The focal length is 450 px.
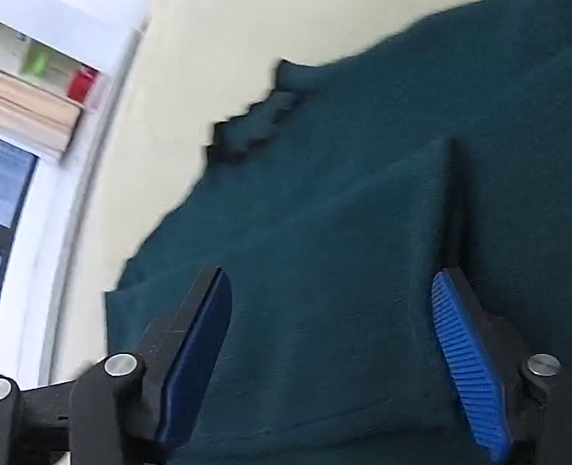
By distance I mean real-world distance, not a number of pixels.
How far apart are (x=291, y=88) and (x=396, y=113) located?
4.08 inches

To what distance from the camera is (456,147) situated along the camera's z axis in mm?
176

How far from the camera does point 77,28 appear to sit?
2.115 m

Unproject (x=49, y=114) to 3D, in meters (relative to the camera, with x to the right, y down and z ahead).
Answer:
(-1.601, -0.727, 2.639)

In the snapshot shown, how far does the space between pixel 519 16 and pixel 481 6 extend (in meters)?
0.029

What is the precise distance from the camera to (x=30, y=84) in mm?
2555

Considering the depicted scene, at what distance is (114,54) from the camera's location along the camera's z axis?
2.291m

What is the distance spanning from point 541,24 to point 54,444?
0.720 feet

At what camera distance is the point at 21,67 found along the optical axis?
2.528 meters

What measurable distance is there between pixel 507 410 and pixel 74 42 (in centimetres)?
270.2

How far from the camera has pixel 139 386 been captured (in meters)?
0.084

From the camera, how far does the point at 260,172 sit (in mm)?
313

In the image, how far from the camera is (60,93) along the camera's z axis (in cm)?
268.6

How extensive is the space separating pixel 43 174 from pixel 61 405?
3.203 meters

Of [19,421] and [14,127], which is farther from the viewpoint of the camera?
[14,127]

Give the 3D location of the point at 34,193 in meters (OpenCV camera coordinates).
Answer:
(-1.736, -0.211, 2.742)

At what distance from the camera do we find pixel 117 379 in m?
0.083

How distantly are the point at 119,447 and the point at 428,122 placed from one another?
0.186 meters

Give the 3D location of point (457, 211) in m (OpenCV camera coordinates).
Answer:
(0.068, -0.007, 0.169)
